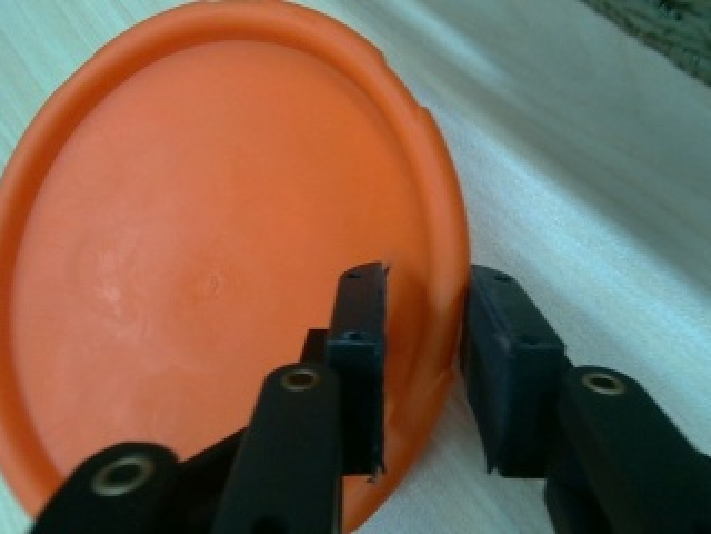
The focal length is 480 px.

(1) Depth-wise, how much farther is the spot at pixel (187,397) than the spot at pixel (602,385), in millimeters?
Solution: 53 millimeters
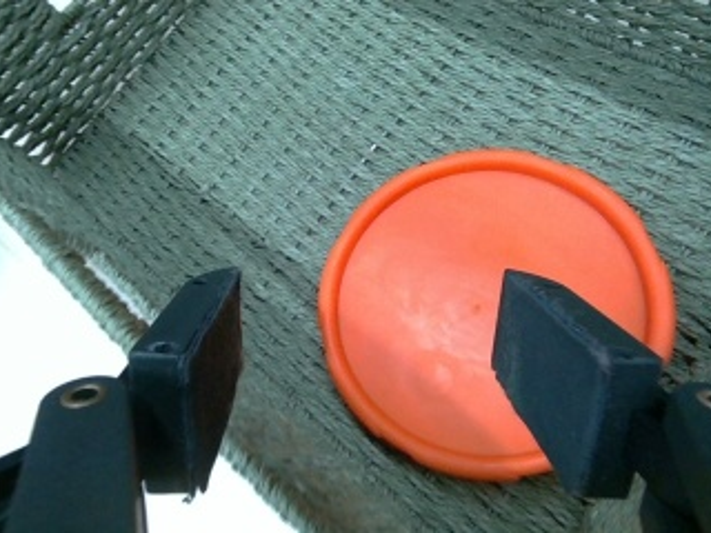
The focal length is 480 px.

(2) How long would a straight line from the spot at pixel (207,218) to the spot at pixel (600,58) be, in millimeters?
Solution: 234 millimeters
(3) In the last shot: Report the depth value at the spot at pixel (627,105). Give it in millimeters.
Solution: 254 millimeters
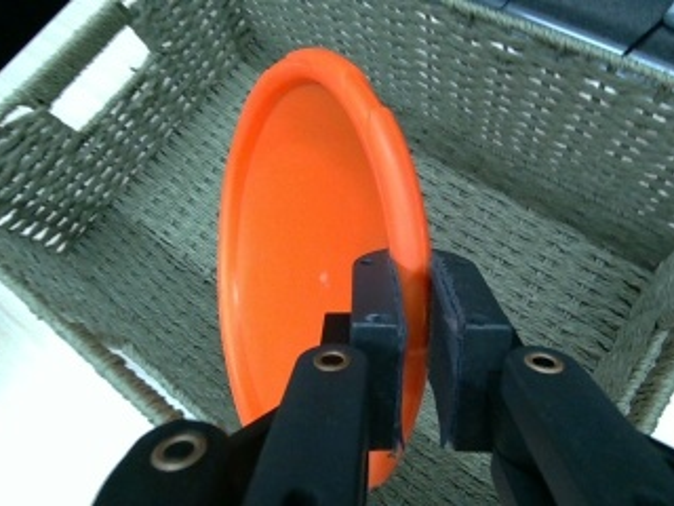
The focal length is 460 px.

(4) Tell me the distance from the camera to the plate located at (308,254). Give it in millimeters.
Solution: 198 millimeters
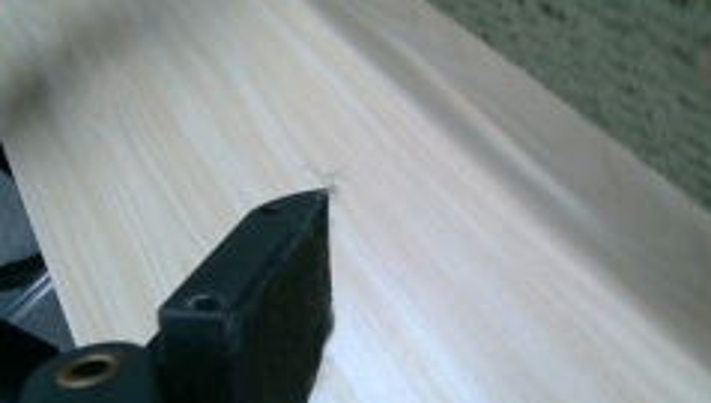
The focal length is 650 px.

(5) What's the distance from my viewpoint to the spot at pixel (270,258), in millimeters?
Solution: 82 millimeters
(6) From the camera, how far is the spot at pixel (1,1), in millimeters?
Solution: 567 millimeters
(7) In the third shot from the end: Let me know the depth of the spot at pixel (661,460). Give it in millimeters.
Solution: 67 millimeters
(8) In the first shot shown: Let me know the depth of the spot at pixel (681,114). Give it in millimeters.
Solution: 118 millimeters
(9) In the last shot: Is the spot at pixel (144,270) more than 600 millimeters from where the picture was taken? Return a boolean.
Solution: false
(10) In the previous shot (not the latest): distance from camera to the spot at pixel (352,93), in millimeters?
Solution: 121 millimeters
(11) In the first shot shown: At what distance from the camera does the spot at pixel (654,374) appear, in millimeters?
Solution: 107 millimeters
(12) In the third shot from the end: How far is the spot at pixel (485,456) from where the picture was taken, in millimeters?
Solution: 214 millimeters
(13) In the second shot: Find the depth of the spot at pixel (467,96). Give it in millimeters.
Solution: 274 millimeters
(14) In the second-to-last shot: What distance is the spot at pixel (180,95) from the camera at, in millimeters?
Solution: 377 millimeters
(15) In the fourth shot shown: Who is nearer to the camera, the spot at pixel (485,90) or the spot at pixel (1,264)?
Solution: the spot at pixel (485,90)
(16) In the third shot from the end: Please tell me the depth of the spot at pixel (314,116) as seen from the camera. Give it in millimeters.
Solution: 293 millimeters
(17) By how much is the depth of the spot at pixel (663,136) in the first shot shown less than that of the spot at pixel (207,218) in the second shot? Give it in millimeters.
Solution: 170 millimeters
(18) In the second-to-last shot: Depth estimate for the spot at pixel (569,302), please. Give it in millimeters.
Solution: 286 millimeters
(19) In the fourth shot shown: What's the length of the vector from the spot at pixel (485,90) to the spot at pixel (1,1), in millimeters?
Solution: 454 millimeters
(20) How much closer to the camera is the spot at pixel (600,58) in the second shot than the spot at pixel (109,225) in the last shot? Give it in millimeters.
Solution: 121 millimeters
